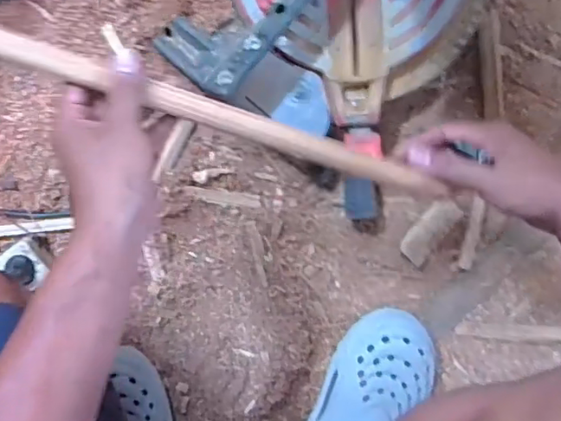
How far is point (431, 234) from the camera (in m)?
0.71
